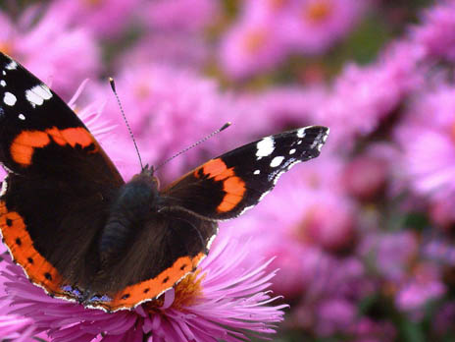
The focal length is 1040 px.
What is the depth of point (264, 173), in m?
0.15
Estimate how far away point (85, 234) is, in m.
0.15
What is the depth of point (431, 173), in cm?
23.3
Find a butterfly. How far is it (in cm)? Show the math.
Position in the image: (109, 209)
Edge pixels: (6, 177), (256, 203)
Size in pixels = √((256 − 6)² + (203 − 177)²) = 251 px
Real size ≈ 3.7 cm
Depth = focal length × real size ÷ size in pixels = 1040 × 3.7 ÷ 251 = 15.3 cm
